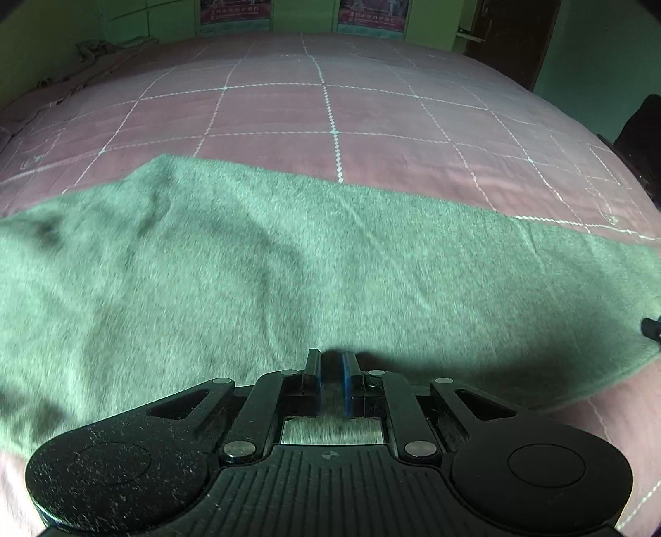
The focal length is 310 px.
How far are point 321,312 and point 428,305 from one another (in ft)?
0.213

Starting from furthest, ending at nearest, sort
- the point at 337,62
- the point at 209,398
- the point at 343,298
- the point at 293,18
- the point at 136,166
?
the point at 293,18 > the point at 337,62 > the point at 136,166 > the point at 343,298 > the point at 209,398

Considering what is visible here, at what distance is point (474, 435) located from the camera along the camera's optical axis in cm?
6.0

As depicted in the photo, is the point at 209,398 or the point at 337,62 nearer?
the point at 209,398

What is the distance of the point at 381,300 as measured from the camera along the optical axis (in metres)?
0.180

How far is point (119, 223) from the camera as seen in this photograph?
0.645 ft

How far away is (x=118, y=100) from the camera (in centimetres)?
38.8

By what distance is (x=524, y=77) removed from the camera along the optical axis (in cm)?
192.5

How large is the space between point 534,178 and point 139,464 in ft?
1.501

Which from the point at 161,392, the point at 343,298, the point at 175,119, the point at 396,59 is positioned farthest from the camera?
the point at 396,59

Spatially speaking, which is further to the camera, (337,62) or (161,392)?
(337,62)

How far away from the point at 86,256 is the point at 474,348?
272mm

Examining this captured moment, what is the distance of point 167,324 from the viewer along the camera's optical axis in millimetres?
159

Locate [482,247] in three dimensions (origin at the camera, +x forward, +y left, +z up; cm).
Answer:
(21.2, -11.6, 2.5)

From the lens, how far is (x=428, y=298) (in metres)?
0.183

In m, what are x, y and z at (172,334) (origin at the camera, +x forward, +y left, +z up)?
(0.156, 0.088, -0.030)

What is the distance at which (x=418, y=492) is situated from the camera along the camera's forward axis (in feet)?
0.152

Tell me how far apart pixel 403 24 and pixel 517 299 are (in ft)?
6.181

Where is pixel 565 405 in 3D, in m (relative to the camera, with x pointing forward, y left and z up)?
(0.147, -0.157, -0.083)

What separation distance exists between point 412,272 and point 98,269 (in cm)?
21.7

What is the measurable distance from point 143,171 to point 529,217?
1.255 ft

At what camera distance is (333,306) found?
17.6 cm

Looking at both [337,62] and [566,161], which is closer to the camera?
[566,161]
